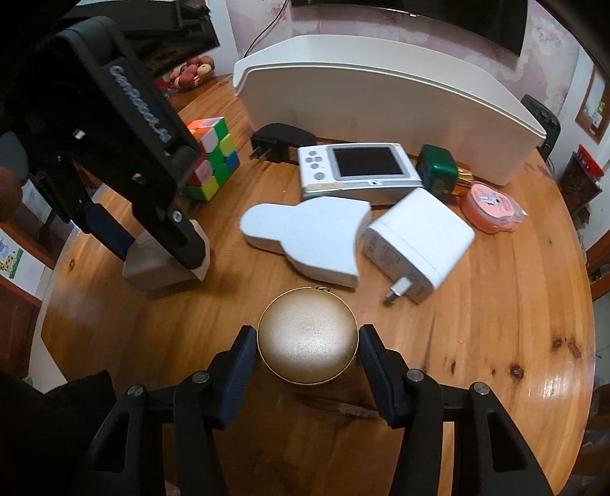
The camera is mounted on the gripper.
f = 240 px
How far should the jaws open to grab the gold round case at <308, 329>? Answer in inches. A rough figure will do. 2 inches
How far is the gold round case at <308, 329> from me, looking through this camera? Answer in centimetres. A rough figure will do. 11 centimetres
